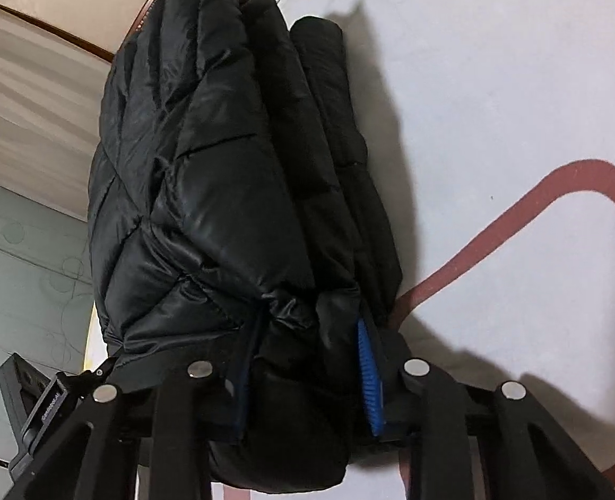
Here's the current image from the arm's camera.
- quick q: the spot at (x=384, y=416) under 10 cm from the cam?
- yes
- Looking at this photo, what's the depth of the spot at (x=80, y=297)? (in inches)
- 81.7 in
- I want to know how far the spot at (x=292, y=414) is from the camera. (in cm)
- 8.4 cm
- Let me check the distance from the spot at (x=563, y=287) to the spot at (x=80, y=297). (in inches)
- 108.1 in
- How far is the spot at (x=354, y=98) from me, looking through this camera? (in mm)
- 152 mm
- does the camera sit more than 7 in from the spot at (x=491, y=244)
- no
